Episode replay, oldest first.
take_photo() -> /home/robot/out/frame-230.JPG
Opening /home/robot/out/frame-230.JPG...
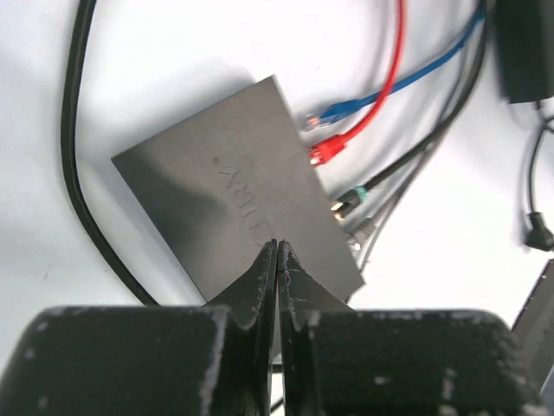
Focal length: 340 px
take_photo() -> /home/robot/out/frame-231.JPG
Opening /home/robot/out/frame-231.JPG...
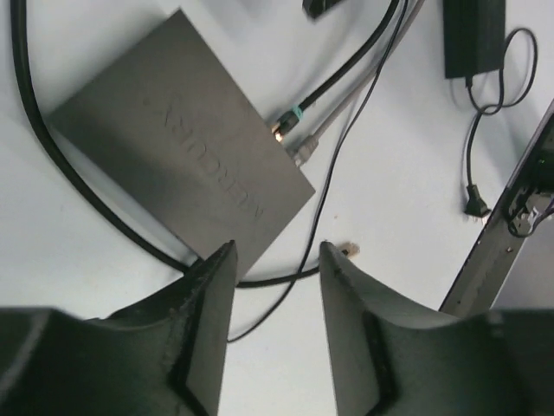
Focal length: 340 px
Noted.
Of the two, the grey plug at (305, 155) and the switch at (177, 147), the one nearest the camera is the switch.
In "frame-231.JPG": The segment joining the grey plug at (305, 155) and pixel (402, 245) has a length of 0.187 meters.
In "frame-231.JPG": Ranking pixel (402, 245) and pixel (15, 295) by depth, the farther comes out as pixel (402, 245).
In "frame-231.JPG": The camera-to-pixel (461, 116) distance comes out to 0.404 meters.
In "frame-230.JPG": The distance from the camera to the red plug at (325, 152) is 0.220 meters.
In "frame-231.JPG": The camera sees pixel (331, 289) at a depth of 0.122 meters.
